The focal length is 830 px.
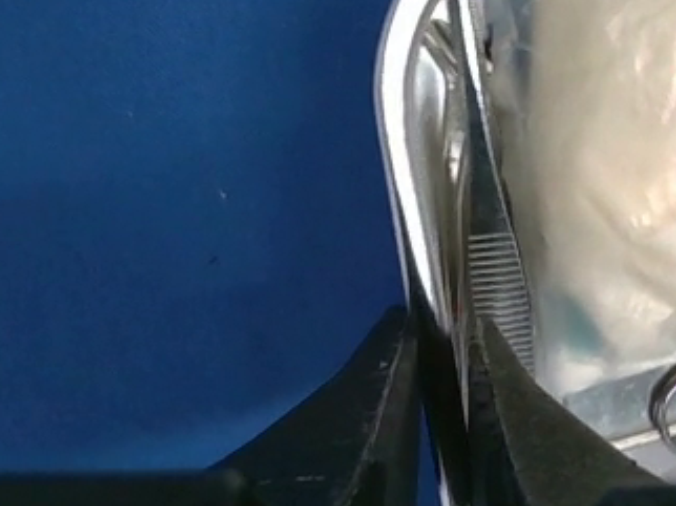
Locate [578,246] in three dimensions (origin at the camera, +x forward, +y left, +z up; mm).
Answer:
(140, -42, 1)

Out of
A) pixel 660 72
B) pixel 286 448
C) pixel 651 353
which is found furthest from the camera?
pixel 651 353

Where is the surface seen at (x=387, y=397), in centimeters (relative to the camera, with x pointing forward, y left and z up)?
(10.0, -0.6, -1.7)

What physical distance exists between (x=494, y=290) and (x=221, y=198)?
0.05m

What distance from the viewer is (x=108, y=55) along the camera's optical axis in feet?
0.48

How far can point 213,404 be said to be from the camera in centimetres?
17.0

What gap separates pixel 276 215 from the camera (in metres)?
0.16

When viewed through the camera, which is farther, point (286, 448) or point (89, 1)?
point (89, 1)

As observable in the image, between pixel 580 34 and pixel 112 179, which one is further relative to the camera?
pixel 112 179

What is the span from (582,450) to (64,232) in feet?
0.35

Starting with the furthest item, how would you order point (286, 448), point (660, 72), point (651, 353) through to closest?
point (651, 353), point (660, 72), point (286, 448)

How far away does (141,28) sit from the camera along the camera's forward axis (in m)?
0.15

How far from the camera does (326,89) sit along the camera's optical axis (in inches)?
6.00

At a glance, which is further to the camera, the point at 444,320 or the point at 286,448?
the point at 444,320

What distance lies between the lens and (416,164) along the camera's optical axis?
0.404 ft

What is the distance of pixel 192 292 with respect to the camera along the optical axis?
162 millimetres

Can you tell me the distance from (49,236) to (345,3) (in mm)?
68

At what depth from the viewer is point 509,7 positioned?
135 millimetres

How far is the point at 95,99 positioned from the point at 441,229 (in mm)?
65

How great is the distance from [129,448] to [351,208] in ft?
0.21

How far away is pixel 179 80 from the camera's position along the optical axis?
0.15 meters

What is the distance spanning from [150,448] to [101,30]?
81 mm

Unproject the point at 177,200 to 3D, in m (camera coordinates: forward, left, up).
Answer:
(0.156, 0.029, 0.010)
